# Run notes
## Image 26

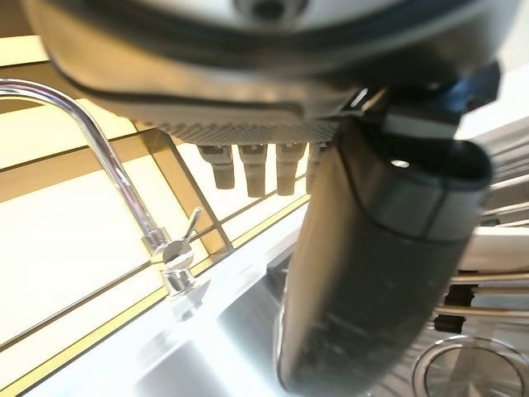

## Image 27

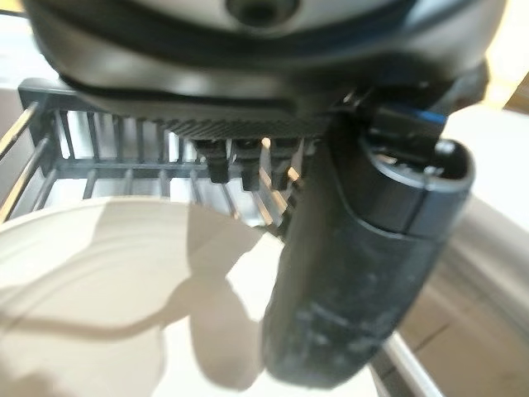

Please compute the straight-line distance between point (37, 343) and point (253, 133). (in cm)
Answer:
15.9 cm.
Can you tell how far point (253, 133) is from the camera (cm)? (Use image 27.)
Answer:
6.9 cm.
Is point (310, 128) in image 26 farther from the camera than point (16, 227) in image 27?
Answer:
No.
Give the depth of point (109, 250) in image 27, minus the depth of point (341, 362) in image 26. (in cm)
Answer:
9.1 cm.
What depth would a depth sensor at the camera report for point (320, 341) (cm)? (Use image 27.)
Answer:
7.2 cm.
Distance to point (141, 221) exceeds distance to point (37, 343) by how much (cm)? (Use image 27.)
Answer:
4.1 cm.
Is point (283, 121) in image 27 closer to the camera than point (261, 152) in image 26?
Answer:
Yes.
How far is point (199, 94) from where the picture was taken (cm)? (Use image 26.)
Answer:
5.0 cm.
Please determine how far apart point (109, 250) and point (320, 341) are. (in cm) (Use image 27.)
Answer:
15.0 cm.
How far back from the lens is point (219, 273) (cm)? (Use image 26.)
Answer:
39.6 cm.
